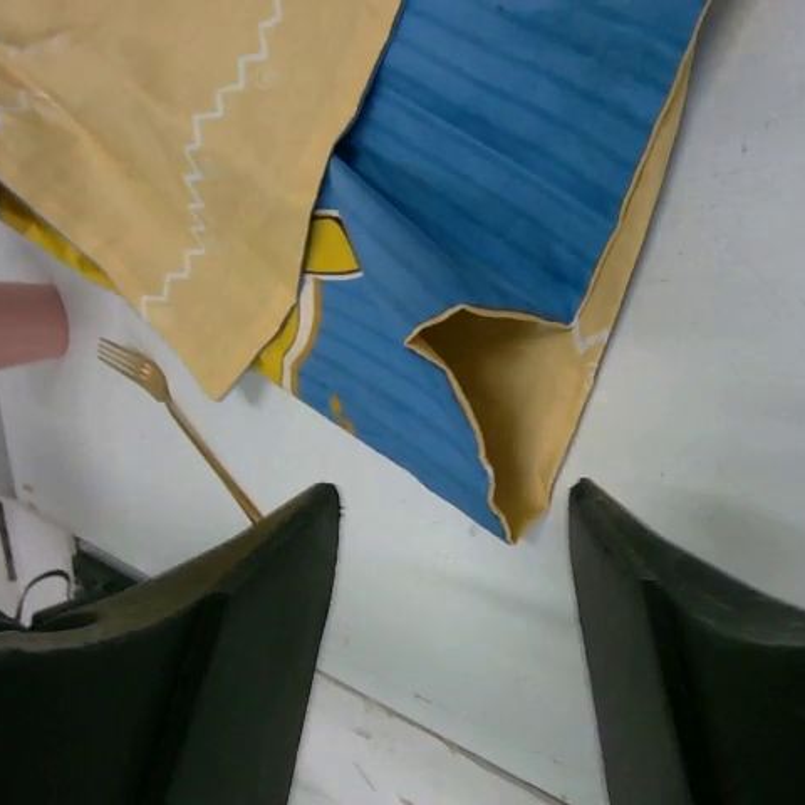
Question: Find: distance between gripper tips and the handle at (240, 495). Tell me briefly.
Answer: roughly 29.7 cm

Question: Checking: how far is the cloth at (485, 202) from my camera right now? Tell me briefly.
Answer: It's 24.4 cm away.

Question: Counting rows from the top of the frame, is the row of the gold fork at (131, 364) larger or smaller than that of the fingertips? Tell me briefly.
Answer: The row number is smaller for the gold fork at (131, 364).

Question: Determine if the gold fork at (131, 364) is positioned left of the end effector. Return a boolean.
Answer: True

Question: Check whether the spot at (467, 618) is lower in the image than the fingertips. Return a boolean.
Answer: True.

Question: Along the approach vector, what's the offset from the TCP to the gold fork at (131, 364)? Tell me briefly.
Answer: Around 24.0 cm forward.

